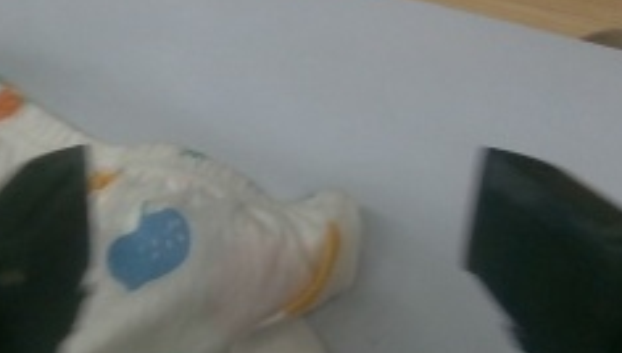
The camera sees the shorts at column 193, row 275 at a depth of 0.153 m.
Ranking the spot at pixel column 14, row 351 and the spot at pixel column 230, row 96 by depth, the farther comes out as the spot at pixel column 230, row 96.
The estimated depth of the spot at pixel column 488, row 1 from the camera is 0.290 m.
